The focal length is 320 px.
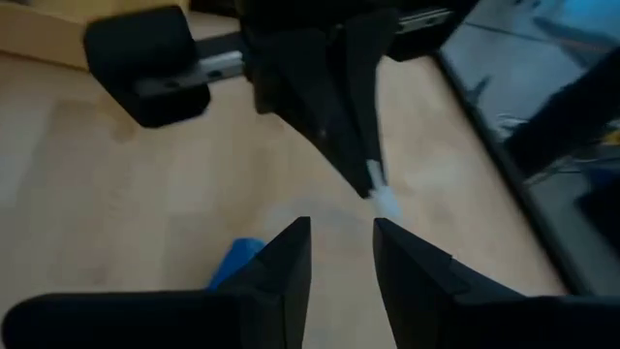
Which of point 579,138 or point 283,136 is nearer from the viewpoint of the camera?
point 283,136

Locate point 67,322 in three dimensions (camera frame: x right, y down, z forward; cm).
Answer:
(-2.8, 1.7, 3.5)

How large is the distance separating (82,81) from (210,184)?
0.203 metres

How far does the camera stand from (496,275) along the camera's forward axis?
377 mm

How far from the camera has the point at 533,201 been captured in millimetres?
451

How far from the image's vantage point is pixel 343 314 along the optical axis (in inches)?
11.83

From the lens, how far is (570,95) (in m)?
0.815

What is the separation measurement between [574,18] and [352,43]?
4.771m

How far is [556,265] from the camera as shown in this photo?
16.08 inches

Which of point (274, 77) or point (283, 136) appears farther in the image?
point (283, 136)

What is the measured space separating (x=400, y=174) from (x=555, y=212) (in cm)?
178.0

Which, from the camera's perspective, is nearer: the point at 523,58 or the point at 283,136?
the point at 283,136

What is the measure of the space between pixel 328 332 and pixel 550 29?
171.76 inches

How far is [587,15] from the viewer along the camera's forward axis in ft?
11.402

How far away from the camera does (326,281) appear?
0.315 metres

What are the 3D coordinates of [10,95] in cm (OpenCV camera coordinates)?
(-32.2, -8.5, 33.1)

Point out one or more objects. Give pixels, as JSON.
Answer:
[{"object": "bandage", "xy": [237, 261]}]

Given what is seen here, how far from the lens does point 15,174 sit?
0.288 metres
